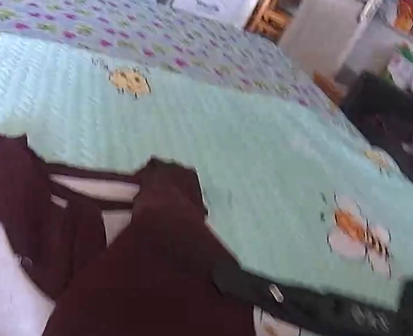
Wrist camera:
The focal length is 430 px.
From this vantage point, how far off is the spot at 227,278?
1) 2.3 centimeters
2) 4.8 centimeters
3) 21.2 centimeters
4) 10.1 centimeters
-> 3
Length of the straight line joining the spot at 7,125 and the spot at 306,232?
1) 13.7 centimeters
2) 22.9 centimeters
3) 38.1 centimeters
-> 3
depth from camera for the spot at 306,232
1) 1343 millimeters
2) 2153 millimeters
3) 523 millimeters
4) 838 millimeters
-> 3
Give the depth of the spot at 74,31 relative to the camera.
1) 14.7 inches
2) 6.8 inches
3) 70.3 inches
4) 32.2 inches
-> 4
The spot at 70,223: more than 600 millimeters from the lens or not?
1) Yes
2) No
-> 2
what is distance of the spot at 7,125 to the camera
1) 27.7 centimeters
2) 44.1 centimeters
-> 2
